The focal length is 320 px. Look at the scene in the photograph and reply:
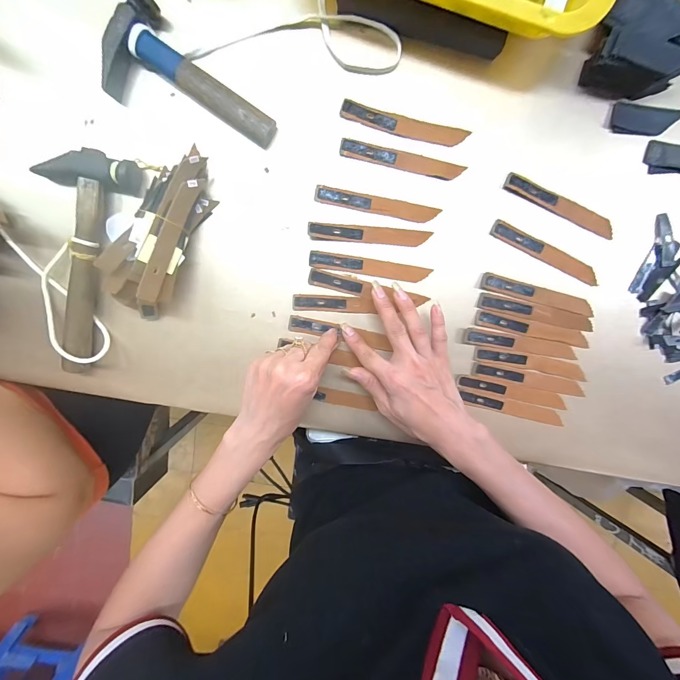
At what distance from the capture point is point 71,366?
1.097 feet

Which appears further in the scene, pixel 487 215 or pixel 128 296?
pixel 487 215

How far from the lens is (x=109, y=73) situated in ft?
0.944

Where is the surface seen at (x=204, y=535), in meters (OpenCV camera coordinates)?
(-0.126, 0.181, 0.299)

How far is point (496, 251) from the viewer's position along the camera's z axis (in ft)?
1.074

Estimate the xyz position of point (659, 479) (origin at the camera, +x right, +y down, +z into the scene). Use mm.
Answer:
(367, 160, 370)

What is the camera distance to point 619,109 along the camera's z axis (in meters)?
0.315

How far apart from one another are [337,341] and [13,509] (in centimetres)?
35.2

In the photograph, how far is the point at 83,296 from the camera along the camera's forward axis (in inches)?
12.91

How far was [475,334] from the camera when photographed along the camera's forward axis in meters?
0.336

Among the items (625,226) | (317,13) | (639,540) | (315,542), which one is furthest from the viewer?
(639,540)

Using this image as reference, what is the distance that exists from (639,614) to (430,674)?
227 mm

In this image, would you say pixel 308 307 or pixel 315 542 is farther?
pixel 308 307

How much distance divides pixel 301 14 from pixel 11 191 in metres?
0.330

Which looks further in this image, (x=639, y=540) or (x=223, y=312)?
(x=639, y=540)

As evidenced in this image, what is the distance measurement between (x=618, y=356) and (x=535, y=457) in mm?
143

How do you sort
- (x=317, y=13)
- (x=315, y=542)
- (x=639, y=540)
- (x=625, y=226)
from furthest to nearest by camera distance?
(x=639, y=540) > (x=625, y=226) > (x=317, y=13) > (x=315, y=542)

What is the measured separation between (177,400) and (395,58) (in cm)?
40.8

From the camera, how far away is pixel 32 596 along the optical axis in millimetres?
1232

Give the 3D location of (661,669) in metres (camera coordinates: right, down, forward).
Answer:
(0.178, 0.182, 0.178)

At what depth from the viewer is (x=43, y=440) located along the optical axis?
332 mm

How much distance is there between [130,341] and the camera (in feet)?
1.144

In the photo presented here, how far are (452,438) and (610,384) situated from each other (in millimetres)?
206
